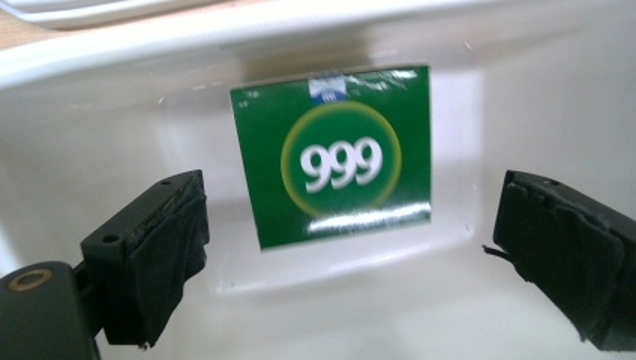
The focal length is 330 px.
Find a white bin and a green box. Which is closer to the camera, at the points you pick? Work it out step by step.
White bin: at (117, 120), depth ≈ 20.0 cm
Green box: at (335, 129), depth ≈ 13.9 cm
Depths: 13.9 < 20.0
Closer to the camera: green box
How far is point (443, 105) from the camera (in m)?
0.226
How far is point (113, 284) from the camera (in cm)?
6.3
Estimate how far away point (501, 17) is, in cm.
21.4
